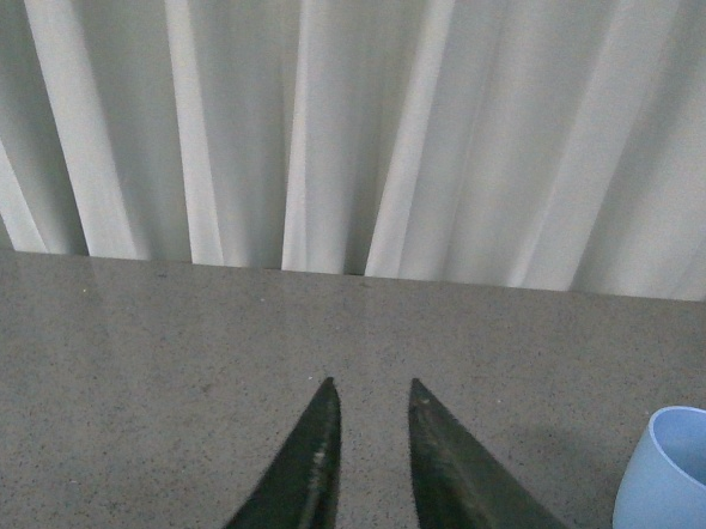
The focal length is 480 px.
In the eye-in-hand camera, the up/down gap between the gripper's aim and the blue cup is 7.8 inches down.
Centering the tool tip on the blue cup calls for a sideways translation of 8.0 inches to the right.
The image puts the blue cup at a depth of 11.7 inches.
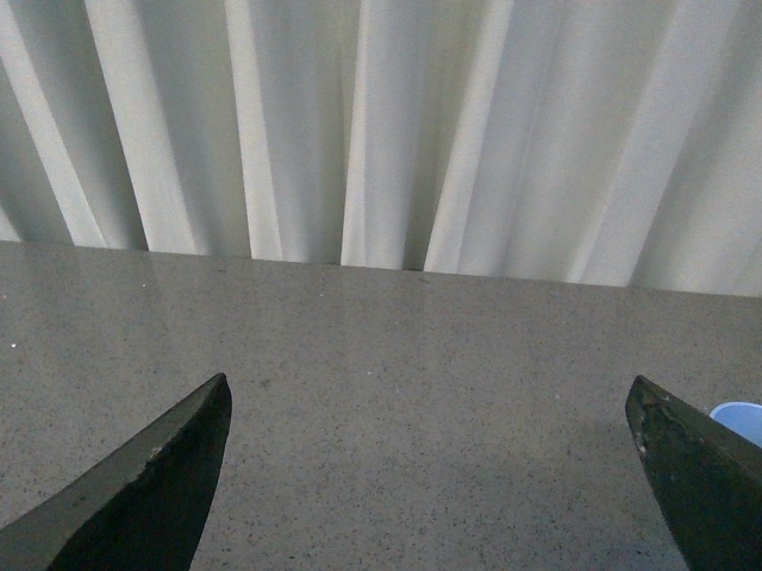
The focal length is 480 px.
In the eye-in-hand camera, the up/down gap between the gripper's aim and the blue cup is 6.6 inches down.
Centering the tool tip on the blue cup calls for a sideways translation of 9.5 inches to the right.
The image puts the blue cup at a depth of 12.8 inches.
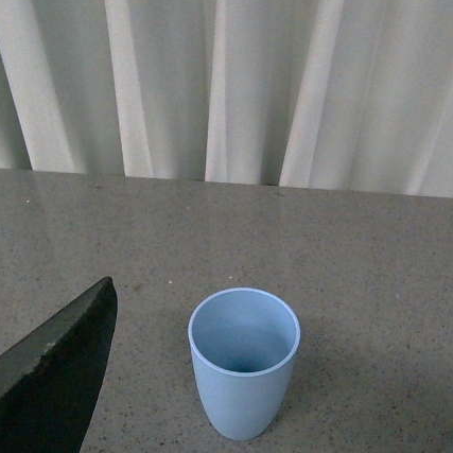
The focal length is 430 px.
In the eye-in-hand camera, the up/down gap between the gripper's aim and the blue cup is 7.7 inches down.
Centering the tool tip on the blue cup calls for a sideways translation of 0.5 inches to the left.
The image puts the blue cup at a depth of 13.7 inches.
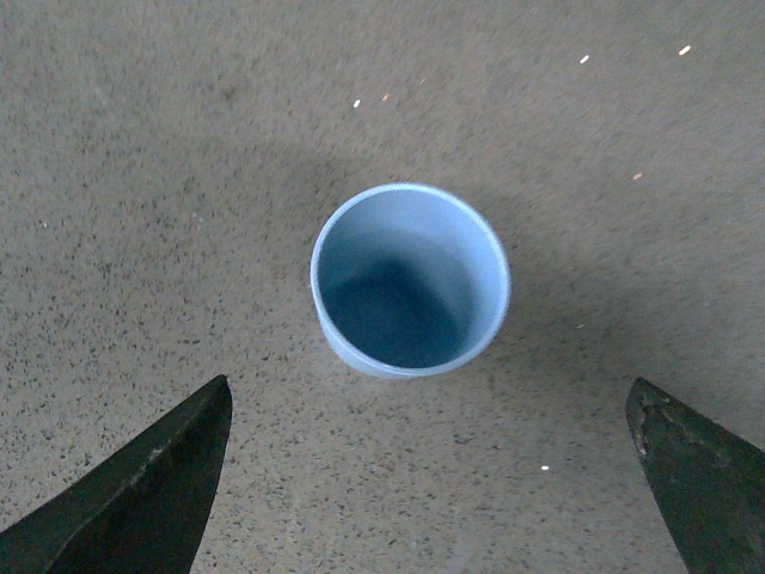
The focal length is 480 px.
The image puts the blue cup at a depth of 10.2 inches.
